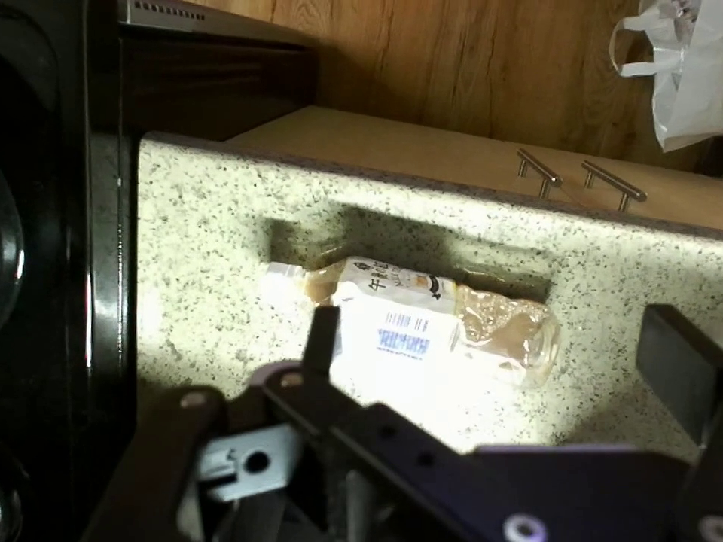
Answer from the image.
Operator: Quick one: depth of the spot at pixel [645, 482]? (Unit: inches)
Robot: 3.4
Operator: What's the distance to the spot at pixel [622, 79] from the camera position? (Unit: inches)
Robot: 45.0
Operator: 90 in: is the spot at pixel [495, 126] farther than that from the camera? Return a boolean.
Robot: False
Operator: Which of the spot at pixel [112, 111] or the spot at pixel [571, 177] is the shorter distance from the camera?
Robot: spot at pixel [112, 111]
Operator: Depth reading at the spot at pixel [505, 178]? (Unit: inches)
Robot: 26.4
